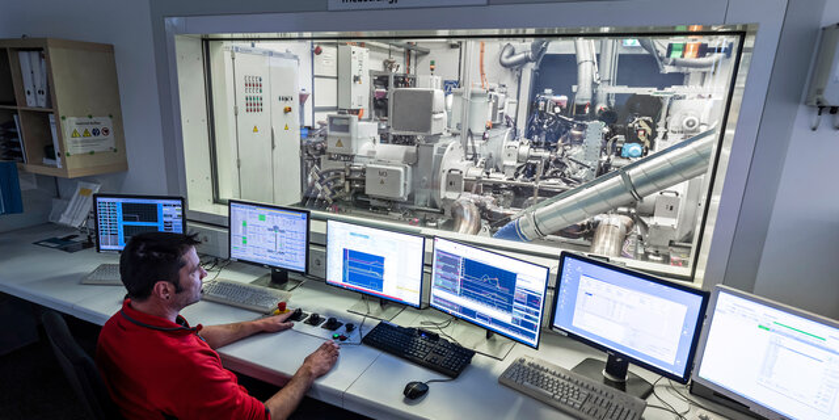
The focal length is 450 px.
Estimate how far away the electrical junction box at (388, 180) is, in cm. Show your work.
Edge pixels: (364, 181), (410, 181)
Real span ≈ 31.8 cm
Span in the image = 410 − 364 = 46 px
Depth = focal length × real span ÷ span in the image = 450 × 31.8 ÷ 46 = 311.1 cm
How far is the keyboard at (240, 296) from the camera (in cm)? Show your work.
Edge pixels: (202, 286), (286, 303)
Real span ≈ 37.5 cm
Span in the image = √((286 − 202)² + (303 − 286)²) = 86 px
Depth = focal length × real span ÷ span in the image = 450 × 37.5 ÷ 86 = 196.2 cm
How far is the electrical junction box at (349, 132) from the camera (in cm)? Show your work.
Edge pixels: (326, 134), (378, 134)
Real span ≈ 37.6 cm
Span in the image = 378 − 326 = 52 px
Depth = focal length × real span ÷ span in the image = 450 × 37.6 ÷ 52 = 325.4 cm
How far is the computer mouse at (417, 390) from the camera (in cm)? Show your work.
Edge pixels: (403, 390), (428, 390)
Real span ≈ 7.9 cm
Span in the image = 428 − 403 = 25 px
Depth = focal length × real span ÷ span in the image = 450 × 7.9 ÷ 25 = 142.2 cm
